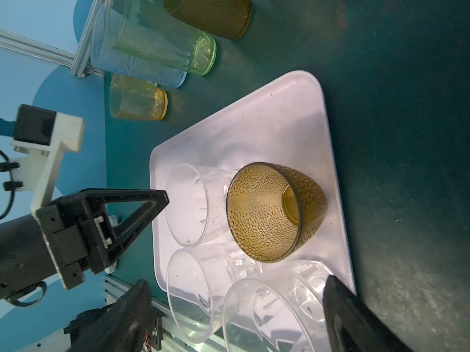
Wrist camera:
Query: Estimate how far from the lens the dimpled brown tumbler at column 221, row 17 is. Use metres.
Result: 0.255 meters
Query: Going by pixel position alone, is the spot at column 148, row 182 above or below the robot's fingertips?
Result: above
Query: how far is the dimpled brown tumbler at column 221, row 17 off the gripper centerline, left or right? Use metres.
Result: 0.010 meters to the left
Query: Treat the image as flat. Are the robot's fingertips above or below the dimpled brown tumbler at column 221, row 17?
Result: below
